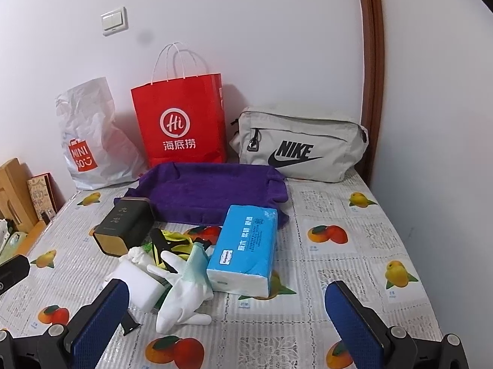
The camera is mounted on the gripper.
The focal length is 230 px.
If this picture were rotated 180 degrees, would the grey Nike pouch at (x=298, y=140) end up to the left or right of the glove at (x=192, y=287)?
left

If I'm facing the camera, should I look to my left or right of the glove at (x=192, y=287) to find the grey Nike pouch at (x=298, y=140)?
left

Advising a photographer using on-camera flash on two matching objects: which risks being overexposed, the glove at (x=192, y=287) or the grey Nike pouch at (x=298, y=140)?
the glove

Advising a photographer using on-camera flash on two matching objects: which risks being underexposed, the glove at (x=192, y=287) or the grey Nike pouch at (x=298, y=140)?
the grey Nike pouch

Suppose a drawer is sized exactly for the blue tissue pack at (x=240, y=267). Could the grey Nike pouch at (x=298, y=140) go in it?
no

